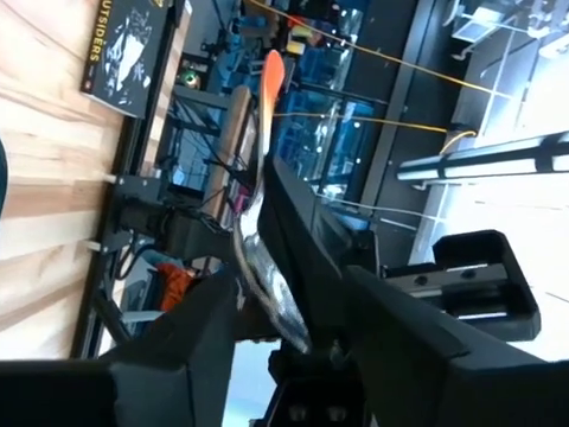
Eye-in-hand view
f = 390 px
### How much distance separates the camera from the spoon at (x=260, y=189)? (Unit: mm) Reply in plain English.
The estimated depth of the spoon at (x=260, y=189) from the camera is 159 millimeters.

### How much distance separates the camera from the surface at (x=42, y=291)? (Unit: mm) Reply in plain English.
The estimated depth of the surface at (x=42, y=291) from the camera is 458 millimeters.

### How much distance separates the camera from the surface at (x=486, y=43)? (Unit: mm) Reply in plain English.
The estimated depth of the surface at (x=486, y=43) from the camera is 4365 millimeters.

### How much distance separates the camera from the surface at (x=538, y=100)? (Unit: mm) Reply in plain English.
The estimated depth of the surface at (x=538, y=100) from the camera is 3428 millimeters.

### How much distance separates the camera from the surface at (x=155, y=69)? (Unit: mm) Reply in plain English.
The estimated depth of the surface at (x=155, y=69) from the camera is 608 millimeters.

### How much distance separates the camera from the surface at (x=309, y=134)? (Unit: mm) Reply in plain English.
The estimated depth of the surface at (x=309, y=134) from the camera is 4513 millimeters.

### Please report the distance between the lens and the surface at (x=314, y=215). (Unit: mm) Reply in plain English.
As far as I can tell, the surface at (x=314, y=215) is 175 millimeters from the camera.

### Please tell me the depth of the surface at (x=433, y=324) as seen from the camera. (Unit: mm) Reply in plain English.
The distance between the lens and the surface at (x=433, y=324) is 72 millimeters.

